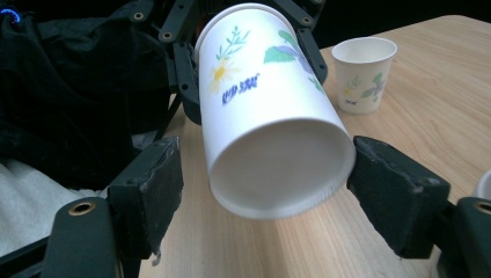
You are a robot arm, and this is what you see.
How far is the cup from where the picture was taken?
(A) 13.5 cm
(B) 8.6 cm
B
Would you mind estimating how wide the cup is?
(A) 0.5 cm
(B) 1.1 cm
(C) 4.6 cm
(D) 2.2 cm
C
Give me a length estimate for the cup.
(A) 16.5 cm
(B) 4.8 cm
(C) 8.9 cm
C
